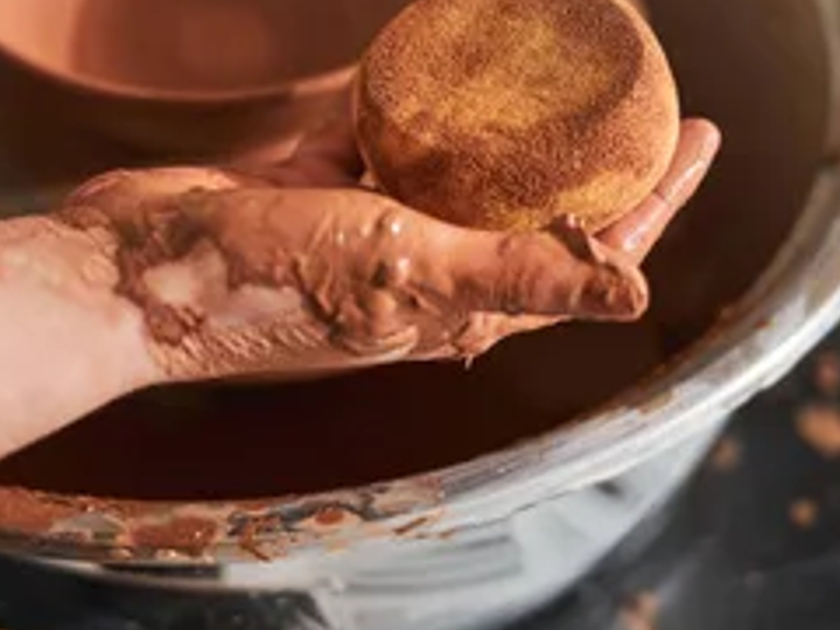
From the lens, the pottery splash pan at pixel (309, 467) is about 29 in away.
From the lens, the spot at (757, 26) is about 32 in away.
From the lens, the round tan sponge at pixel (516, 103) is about 26 in away.
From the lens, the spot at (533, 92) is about 26 in away.
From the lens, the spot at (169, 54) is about 32 in away.
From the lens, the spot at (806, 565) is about 32 in away.
